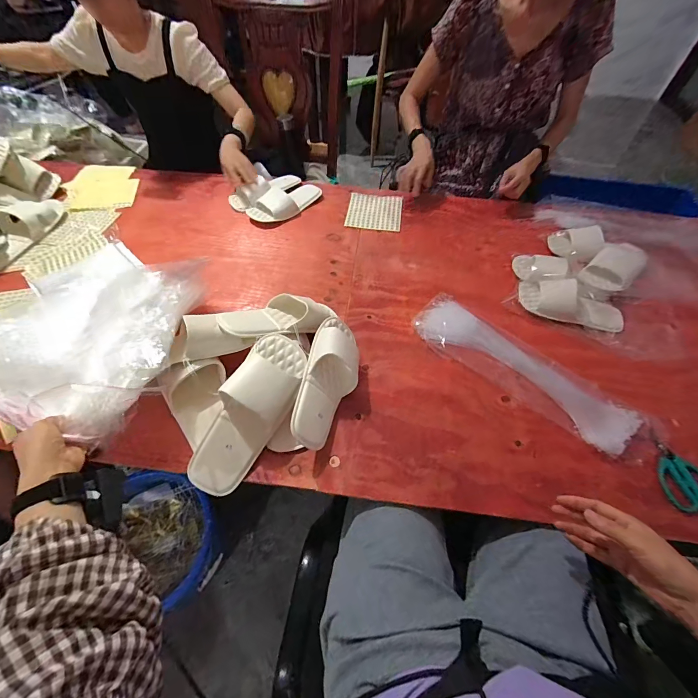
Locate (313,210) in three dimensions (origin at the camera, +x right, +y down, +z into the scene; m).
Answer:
(-0.104, -0.407, 0.959)

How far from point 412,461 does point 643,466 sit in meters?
0.377

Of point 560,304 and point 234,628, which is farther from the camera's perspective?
point 234,628

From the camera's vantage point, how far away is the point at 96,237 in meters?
0.868

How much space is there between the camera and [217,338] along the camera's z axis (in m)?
0.585

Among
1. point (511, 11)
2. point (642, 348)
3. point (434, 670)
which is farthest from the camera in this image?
point (511, 11)

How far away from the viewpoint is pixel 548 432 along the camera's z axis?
1.928 feet

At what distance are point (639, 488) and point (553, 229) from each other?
663 mm

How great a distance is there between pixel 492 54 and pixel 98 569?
127.7 centimetres

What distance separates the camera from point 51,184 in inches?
38.65

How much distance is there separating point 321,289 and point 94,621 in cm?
65.2

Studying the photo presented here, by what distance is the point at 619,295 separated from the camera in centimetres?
75.5

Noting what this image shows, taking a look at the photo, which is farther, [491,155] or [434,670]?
[491,155]

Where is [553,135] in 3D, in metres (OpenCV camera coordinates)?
(0.628, -0.656, 1.004)

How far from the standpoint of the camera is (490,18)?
2.707ft

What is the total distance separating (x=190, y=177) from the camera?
3.450 feet

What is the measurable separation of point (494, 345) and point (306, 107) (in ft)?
3.475

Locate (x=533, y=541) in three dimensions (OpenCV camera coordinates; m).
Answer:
(0.275, 0.287, 0.488)

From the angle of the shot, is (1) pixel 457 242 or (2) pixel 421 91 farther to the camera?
(2) pixel 421 91

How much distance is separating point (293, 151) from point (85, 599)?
1.268 metres

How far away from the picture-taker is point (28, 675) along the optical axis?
21.0 centimetres

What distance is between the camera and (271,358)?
1.912ft

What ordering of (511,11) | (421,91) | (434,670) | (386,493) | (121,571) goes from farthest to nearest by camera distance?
(421,91) → (511,11) → (386,493) → (434,670) → (121,571)
